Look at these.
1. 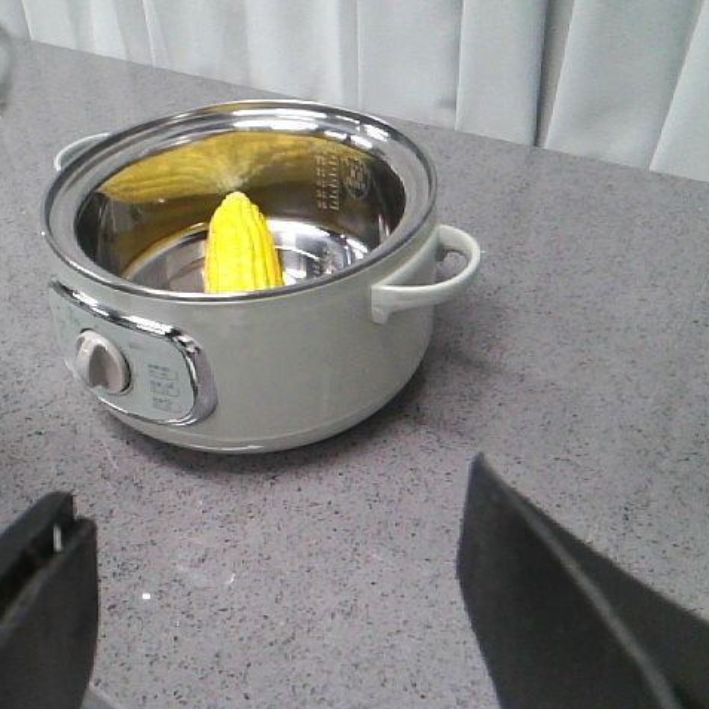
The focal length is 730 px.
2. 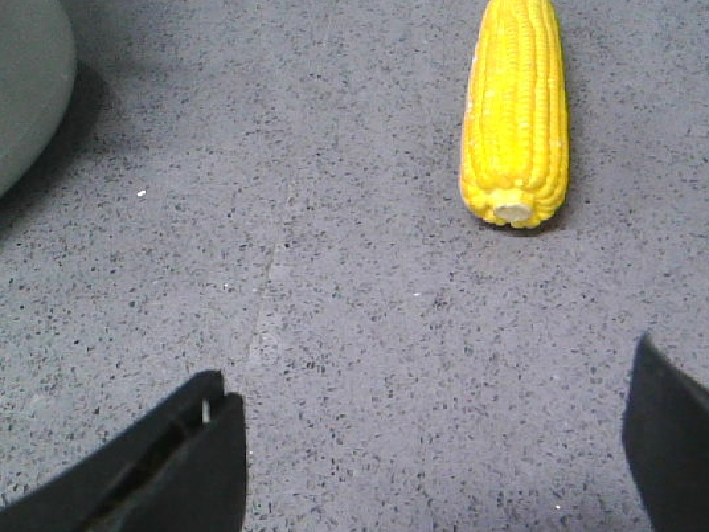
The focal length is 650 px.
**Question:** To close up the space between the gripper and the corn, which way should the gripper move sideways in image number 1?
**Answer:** left

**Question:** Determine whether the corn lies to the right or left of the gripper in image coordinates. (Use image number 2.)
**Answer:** right

